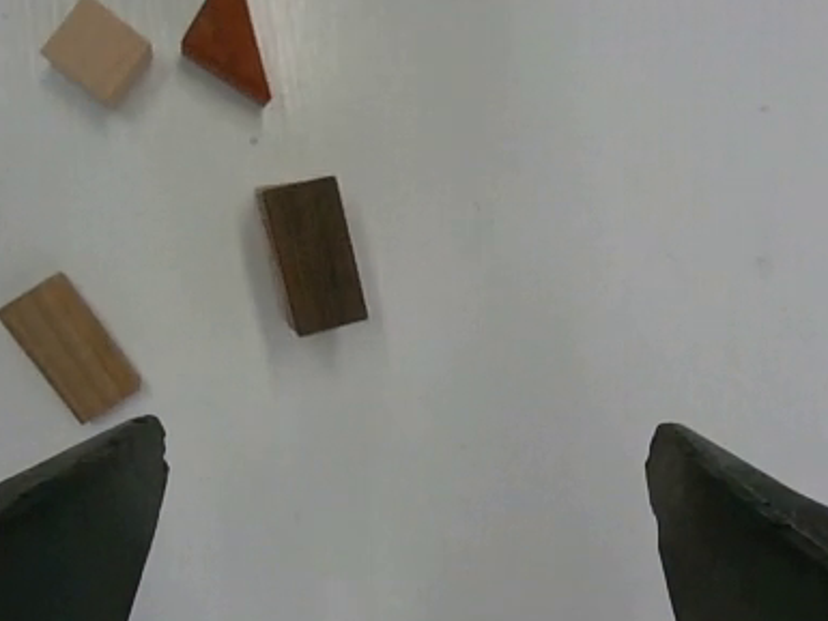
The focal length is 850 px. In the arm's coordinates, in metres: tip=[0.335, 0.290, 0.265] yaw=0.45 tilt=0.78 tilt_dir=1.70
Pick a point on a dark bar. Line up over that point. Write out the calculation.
Dark bar: at (312, 254)
Going straight down, the gripper lands at: (267, 298)
Gap right in the picture ~ 0.013 m
Gap up in the picture ~ 0.023 m
Picture right, in the arm's axes = (cos(yaw), sin(yaw)) = (cos(0.45), sin(0.45)) = (0.900, 0.435)
Picture up, in the arm's axes = (-sin(yaw), cos(yaw)) = (-0.435, 0.900)
Move = gap right * picture right + gap up * picture up = 0.013 * (0.900, 0.435) + 0.023 * (-0.435, 0.900) = (0.002, 0.026) m
Target = tip + move = (0.335, 0.290) + (0.002, 0.026) = (0.337, 0.316) m
Distance to move = sqrt(0.002**2 + 0.026**2) = 0.026 m
Already lined up (within 0.02 m)? 0.026 >= 0.02, so no
